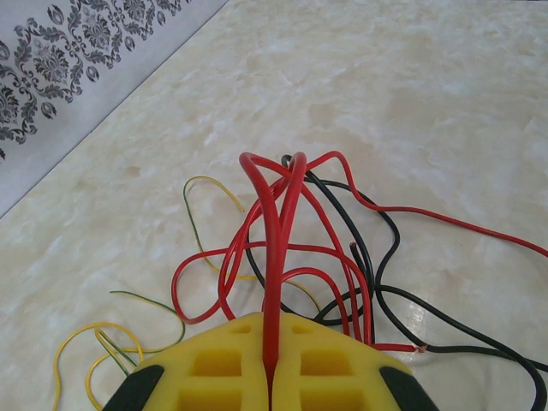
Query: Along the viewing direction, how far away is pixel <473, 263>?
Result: Pixel <473, 263> sits about 20.4 centimetres away.
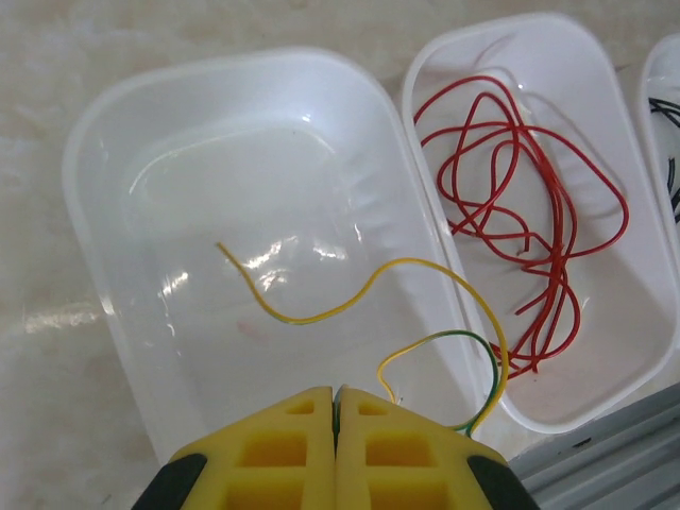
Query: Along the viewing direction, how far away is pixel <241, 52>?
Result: Pixel <241, 52> sits about 26.3 centimetres away.
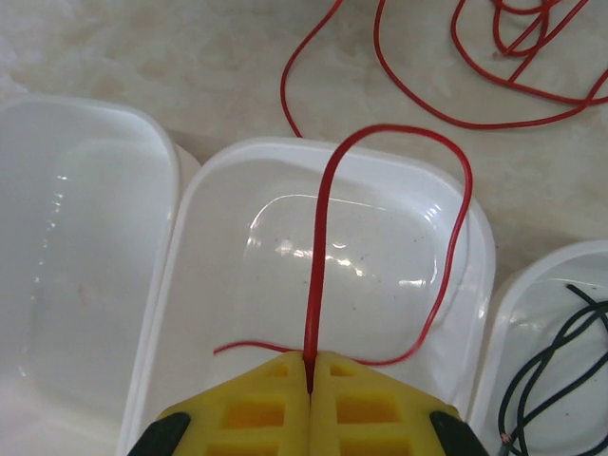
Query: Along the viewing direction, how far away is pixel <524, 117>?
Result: Pixel <524, 117> sits about 23.0 centimetres away.
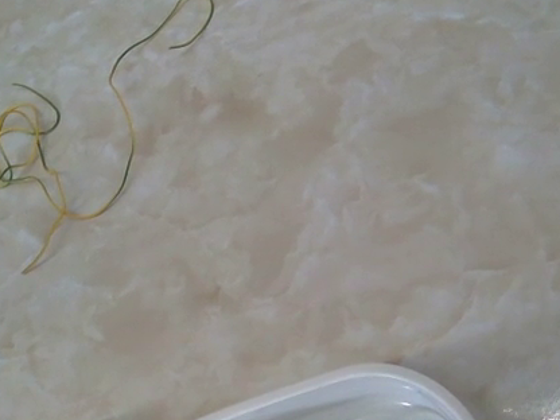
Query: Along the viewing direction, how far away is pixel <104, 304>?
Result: Pixel <104, 304> sits about 35.6 centimetres away.
